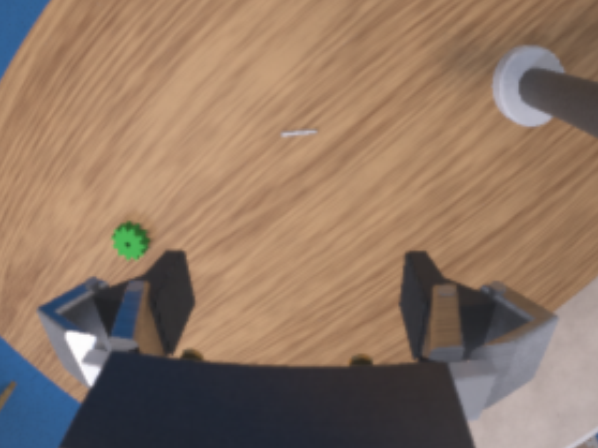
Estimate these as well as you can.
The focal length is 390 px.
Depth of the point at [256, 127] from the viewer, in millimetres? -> I'd say 399 millimetres.
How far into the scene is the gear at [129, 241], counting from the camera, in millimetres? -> Looks like 449 millimetres.
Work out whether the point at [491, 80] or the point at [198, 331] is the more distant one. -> I think the point at [198, 331].
